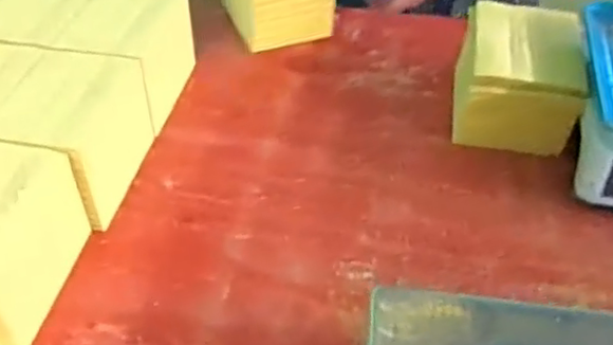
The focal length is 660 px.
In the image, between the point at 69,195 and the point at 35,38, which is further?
the point at 35,38

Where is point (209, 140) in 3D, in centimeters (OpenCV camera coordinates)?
(-11.9, -3.9, 80.0)

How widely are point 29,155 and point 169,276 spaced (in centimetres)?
18.3

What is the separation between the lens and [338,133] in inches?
31.95

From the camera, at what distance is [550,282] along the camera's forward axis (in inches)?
26.93

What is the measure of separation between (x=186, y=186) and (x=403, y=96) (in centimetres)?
30.3

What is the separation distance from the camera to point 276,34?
892 millimetres

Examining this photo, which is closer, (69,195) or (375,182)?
(69,195)

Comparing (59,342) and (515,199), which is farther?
(515,199)

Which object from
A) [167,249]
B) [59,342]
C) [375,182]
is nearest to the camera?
[59,342]

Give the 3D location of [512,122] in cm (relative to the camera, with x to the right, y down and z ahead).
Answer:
(21.8, -5.3, 75.8)

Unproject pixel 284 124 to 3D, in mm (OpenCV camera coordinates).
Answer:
(-29, -59, 827)

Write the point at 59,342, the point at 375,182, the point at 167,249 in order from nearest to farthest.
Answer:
the point at 59,342 < the point at 167,249 < the point at 375,182

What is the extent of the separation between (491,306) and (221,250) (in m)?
0.28

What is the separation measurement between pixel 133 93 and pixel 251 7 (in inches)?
8.71

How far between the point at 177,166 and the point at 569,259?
16.63 inches

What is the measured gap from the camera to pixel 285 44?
3.021 feet

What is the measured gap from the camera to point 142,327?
0.61 metres

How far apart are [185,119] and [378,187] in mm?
257

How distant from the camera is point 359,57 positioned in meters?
0.93

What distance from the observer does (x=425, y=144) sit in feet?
2.60

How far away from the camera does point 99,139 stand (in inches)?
26.35

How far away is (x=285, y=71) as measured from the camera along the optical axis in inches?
35.52
